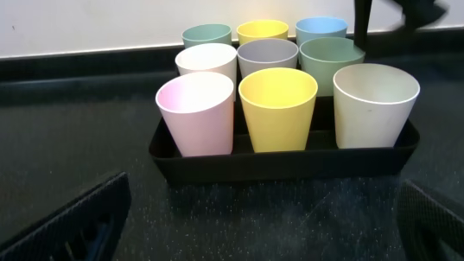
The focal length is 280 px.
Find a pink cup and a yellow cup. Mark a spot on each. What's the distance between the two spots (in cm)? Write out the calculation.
Pink cup: pixel (196, 112), depth ≈ 24.1 cm
Yellow cup: pixel (278, 108), depth ≈ 23.6 cm
Difference in the image plane ≈ 7.0 cm
Depth difference = 24.1 - 23.6 = 0.5 cm
Total distance = √(difference in the image plane² + depth difference²) = √(7.0² + 0.5²) = 7.0 cm
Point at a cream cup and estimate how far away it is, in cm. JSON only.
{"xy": [375, 105], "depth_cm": 23.6}
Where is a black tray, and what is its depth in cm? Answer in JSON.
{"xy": [280, 166], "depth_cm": 27.1}
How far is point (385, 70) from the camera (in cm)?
27.9
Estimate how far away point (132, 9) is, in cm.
46.0
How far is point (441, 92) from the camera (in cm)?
40.1
